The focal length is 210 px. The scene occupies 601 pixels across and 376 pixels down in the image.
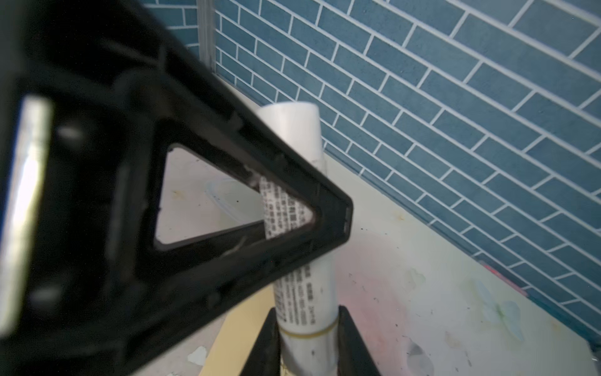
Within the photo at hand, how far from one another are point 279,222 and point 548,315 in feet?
2.37

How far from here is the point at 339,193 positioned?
0.07 metres

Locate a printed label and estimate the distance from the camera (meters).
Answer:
(302,293), 0.071 meters

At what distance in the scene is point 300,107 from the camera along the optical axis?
0.07m

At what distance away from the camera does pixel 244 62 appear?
0.60 meters

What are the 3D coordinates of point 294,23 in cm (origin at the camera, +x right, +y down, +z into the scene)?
(-2.5, -36.6, 47.7)

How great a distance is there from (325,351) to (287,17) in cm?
59.3

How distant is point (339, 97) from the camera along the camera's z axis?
511 mm

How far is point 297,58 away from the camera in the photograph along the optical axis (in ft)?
1.69

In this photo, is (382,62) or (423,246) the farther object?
(423,246)

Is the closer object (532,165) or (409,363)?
(409,363)

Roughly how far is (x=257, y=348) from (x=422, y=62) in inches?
19.27

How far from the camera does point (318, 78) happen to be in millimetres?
512

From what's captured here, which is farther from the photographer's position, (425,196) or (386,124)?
(425,196)

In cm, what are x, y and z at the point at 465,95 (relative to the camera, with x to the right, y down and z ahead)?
(29.0, -17.4, 38.5)

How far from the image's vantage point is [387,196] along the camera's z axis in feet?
1.87

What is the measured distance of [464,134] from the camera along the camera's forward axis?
41.5cm

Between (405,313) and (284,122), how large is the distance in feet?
1.32
